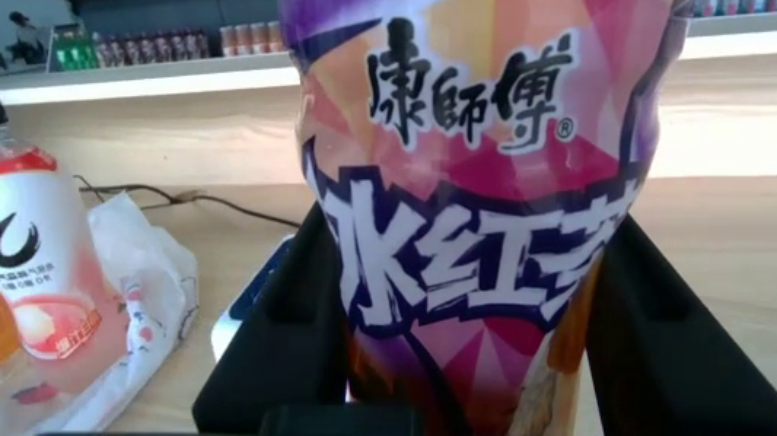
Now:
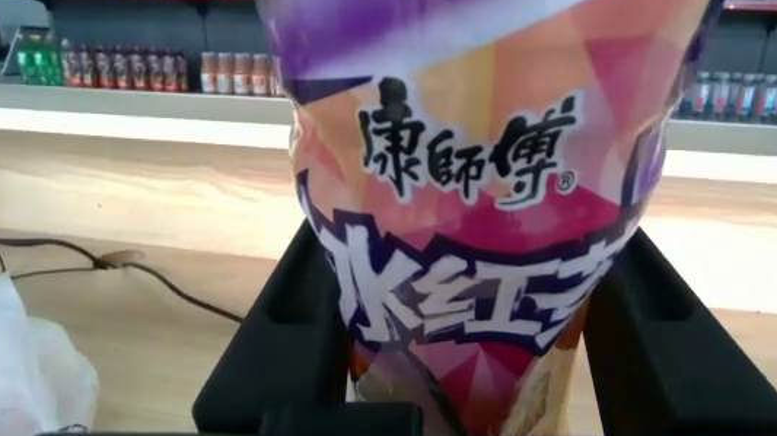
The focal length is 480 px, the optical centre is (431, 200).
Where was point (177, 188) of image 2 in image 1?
[223, 135]
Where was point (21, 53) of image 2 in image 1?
[59, 51]
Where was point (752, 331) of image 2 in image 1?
[701, 192]
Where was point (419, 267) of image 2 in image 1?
moved
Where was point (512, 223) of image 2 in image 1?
moved
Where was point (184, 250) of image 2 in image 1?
[236, 185]
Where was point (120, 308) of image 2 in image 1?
[197, 227]
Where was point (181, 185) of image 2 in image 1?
[226, 132]
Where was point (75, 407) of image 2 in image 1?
[185, 274]
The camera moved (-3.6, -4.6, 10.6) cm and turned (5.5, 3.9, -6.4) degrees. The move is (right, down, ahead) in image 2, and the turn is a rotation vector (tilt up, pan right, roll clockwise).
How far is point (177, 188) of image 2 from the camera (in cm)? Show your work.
Same point in image 1: (223, 135)
Lens distortion: small
With the camera's turn undone = (223, 135) rotated by (-5.5, -3.9, 6.4) degrees = (192, 155)
Shift in y = 155 - 188 = -33 px
Pixels from centre = 155 - 200 = -45 px
Depth = (focal length × move down - pixels from centre × move ahead) / shift = (480 × (-4.6) - (-45) × 10.6) / (-33) = (-2208 - (-477)) / (-33) = -1731 / (-33) = 52.5 cm
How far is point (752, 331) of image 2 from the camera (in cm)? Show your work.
Same point in image 1: (701, 192)
Lens distortion: small
With the camera's turn undone = (701, 192) rotated by (-5.5, -3.9, 6.4) degrees = (658, 265)
Shift in x = 658 - 752 = -94 px
Pixels from centre = 658 - 431 = 227 px
Depth = (focal length × move right - pixels from centre × move ahead) / shift = (480 × (-3.6) - 227 × 10.6) / (-94) = (-1728 - 2406.2) / (-94) = -4134.2 / (-94) = 44.0 cm
